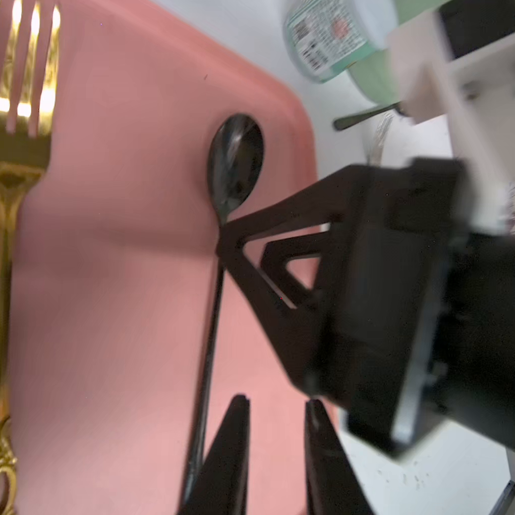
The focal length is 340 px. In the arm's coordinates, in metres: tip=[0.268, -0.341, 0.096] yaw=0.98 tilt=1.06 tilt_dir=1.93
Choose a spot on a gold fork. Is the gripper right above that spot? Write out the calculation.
Gold fork: at (5, 157)
Going straight down, the gripper lands at: (280, 410)
Offset right in the image ≈ -0.066 m
Offset up in the image ≈ 0.079 m
Image right, in the arm's axes = (cos(yaw), sin(yaw)) = (cos(0.98), sin(0.98)) = (0.557, 0.830)
Image up, in the arm's axes = (-sin(yaw), cos(yaw)) = (-0.830, 0.557)
Move = offset right * image right + offset up * image up = -0.066 * (0.557, 0.830) + 0.079 * (-0.830, 0.557) = (-0.102, -0.011) m
Target = tip + move = (0.268, -0.341) + (-0.102, -0.011) = (0.166, -0.352) m
Length of the move = sqrt((-0.102)^2 + (-0.011)^2) = 0.103 m
Lined up (within 0.02 m)? 0.103 >= 0.02, so no
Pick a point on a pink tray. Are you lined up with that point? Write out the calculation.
Pink tray: at (116, 230)
Going straight down, the gripper lands at: (280, 410)
Offset right in the image ≈ -0.021 m
Offset up in the image ≈ 0.062 m
Image right, in the arm's axes = (cos(yaw), sin(yaw)) = (cos(0.98), sin(0.98)) = (0.557, 0.830)
Image up, in the arm's axes = (-sin(yaw), cos(yaw)) = (-0.830, 0.557)
Move = offset right * image right + offset up * image up = -0.021 * (0.557, 0.830) + 0.062 * (-0.830, 0.557) = (-0.063, 0.017) m
Target = tip + move = (0.268, -0.341) + (-0.063, 0.017) = (0.205, -0.324) m
Length of the move = sqrt((-0.063)^2 + 0.017^2) = 0.065 m
Lined up (within 0.02 m)? 0.065 >= 0.02, so no
